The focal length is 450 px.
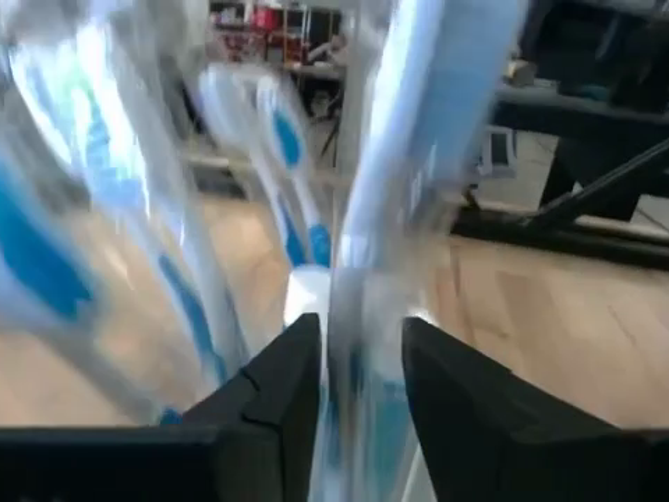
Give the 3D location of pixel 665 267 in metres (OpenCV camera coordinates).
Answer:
(0.374, 0.018, 0.516)

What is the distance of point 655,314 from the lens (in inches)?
17.02

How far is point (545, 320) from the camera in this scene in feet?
1.320

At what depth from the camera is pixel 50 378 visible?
0.258 m

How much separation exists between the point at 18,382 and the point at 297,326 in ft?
0.790

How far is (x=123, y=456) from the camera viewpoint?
0.034m

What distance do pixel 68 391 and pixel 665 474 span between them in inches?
11.22

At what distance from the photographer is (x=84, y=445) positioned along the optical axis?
3.4 centimetres

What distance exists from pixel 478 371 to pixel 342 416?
5.0cm

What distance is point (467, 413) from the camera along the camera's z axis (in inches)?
2.74

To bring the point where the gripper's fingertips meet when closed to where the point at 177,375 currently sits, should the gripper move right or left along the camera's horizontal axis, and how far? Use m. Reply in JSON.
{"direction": "left", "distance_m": 0.100}

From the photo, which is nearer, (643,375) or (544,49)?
(544,49)

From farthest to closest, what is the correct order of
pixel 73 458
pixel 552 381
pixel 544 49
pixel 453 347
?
1. pixel 552 381
2. pixel 544 49
3. pixel 453 347
4. pixel 73 458

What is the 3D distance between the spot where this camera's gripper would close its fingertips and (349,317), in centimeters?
0.6

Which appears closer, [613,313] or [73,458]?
[73,458]

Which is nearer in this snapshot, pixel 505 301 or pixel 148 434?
pixel 148 434

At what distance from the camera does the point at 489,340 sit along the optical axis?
1.173 ft

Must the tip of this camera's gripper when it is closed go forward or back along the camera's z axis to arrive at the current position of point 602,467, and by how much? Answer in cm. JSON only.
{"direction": "back", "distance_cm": 6.8}

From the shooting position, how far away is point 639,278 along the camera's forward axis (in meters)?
0.507

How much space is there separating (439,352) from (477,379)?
0.49 inches

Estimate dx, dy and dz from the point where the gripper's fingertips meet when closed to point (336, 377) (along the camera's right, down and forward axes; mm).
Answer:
(-6, 12, 4)

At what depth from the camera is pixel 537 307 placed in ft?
1.388

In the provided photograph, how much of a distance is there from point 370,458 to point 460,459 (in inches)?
2.19

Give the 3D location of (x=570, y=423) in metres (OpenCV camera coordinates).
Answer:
(0.031, 0.023, 0.059)

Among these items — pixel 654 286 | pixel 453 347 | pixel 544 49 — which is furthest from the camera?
pixel 654 286

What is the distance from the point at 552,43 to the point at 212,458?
0.215m

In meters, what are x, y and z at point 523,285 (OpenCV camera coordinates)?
(0.190, 0.035, 0.460)
